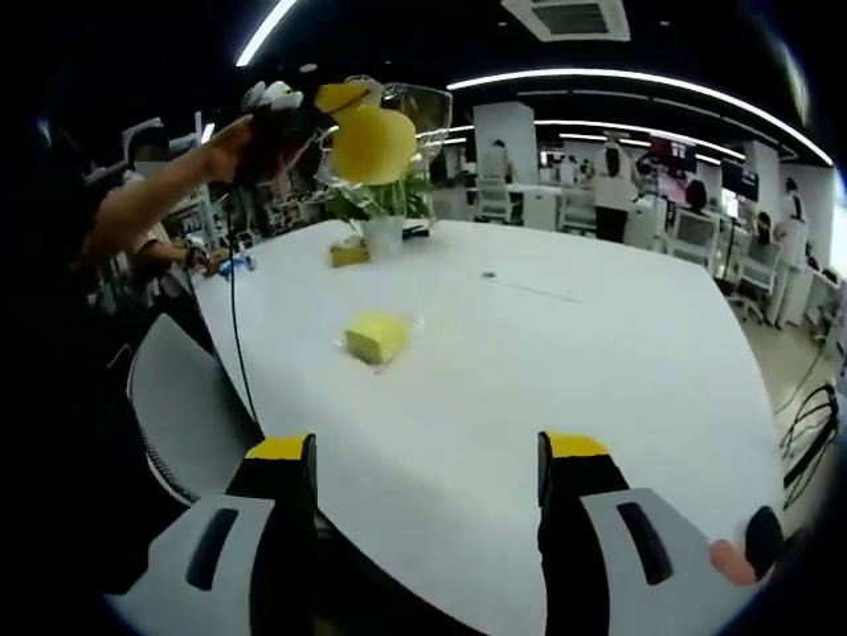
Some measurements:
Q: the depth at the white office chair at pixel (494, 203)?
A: The white office chair at pixel (494, 203) sits about 3.209 m away.
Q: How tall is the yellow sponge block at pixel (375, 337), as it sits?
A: Its top is 0.042 m up.
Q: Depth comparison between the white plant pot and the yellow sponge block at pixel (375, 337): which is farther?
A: My answer is the white plant pot.
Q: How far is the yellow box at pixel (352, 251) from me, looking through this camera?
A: Looks like 0.872 m.
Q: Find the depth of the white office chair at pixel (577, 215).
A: 2.702 m.
